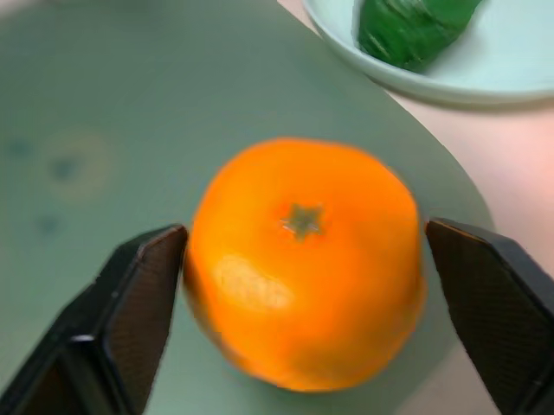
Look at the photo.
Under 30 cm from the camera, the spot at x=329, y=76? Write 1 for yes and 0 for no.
1

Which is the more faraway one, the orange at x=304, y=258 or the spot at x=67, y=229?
The spot at x=67, y=229

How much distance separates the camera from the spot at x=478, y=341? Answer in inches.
3.0 in

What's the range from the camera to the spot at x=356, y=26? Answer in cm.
18.4 cm

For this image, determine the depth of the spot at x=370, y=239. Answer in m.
0.079 m

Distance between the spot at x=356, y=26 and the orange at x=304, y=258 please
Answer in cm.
15.5 cm

